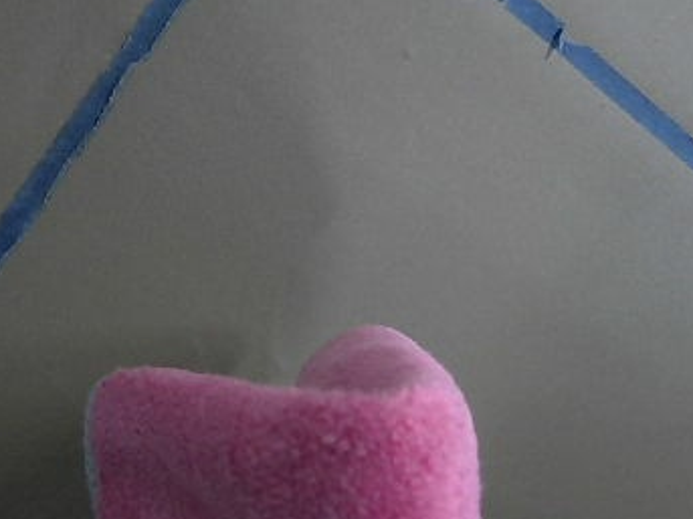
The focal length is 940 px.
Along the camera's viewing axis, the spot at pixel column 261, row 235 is 13 inches out.
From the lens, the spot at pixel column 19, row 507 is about 13 inches away.
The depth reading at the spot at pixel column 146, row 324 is 13 inches.
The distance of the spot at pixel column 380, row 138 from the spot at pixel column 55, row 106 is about 4 inches.
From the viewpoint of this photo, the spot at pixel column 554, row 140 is 14 inches away.
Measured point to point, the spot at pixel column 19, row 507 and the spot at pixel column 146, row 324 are 3 inches apart.
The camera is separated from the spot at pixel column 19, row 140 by 12 inches.
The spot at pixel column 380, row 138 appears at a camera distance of 14 inches.
